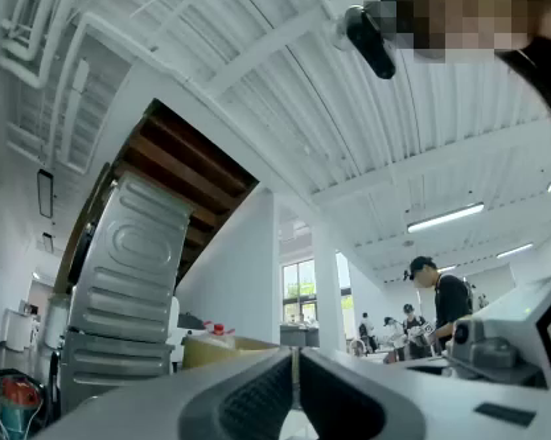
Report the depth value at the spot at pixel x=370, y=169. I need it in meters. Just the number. 2.16
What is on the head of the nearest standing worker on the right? A black cap
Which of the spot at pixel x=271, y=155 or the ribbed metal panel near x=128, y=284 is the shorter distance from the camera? ribbed metal panel near x=128, y=284
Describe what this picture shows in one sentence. A fisheye view from a gripper shows a white industrial room with a ribbed metal ceiling, a tall embossed metal panel on the left, and people in dark clothes working on the right.
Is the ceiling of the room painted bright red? No, the ceiling is white.
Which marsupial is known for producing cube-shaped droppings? The wombat
